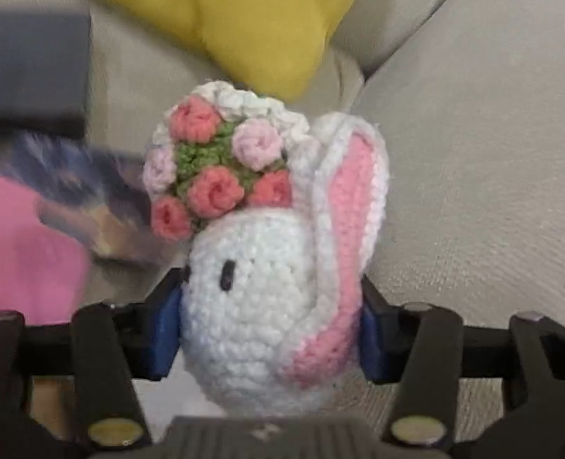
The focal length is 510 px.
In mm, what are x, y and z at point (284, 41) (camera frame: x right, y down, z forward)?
(2, -113, 297)

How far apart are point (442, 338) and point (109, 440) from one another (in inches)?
2.25

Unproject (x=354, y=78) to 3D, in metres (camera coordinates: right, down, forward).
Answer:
(0.057, -0.118, 0.390)

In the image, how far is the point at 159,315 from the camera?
0.345ft

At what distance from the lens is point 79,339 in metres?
0.083

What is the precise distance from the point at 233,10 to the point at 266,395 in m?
0.239

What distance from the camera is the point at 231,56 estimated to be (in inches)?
11.63

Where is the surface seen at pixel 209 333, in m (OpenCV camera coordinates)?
(-0.017, 0.024, 0.117)

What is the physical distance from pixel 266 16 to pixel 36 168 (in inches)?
6.30

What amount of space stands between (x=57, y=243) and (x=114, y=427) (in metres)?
0.183

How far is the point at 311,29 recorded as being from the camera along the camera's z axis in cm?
30.0

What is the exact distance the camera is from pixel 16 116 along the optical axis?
9.59 inches

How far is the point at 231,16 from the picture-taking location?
286mm

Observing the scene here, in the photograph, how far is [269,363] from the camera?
0.114 meters

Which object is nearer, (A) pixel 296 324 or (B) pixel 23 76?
(A) pixel 296 324

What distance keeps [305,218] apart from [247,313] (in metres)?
0.028

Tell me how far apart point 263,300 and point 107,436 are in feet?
0.199

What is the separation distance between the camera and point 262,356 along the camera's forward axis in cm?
11.4

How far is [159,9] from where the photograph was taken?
0.283 m
